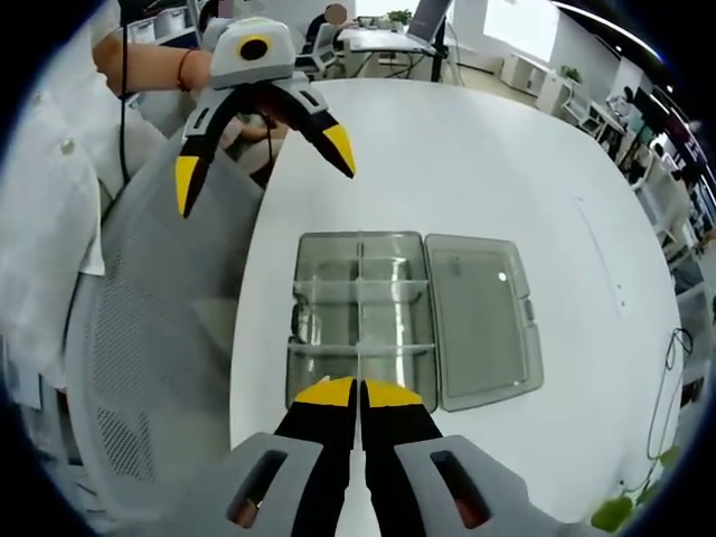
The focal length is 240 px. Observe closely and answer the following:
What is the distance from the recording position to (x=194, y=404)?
169mm

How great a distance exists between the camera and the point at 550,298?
228mm

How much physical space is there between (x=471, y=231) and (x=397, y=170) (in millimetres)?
139

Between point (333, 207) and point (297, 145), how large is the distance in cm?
17.3

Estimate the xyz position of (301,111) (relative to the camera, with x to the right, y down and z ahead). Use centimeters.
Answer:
(-5.0, -14.2, 16.7)

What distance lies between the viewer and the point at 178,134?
0.181 m

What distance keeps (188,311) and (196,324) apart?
17 millimetres

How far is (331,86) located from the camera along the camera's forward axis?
0.498m

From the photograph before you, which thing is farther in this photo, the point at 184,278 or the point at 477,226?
the point at 477,226

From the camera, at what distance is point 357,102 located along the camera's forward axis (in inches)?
17.24

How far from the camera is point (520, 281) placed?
8.23 inches

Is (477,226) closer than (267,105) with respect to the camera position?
No

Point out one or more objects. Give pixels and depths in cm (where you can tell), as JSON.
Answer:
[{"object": "grey mesh chair", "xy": [158, 337]}, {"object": "box", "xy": [326, 308], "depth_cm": 23.3}]

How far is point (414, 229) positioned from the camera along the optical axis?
0.273 m

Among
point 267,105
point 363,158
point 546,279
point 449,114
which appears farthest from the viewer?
point 449,114

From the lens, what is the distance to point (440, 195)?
0.978ft

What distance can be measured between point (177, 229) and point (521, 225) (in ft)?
1.447

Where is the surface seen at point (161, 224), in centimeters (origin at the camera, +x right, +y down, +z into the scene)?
(-21.3, -5.4, 18.5)
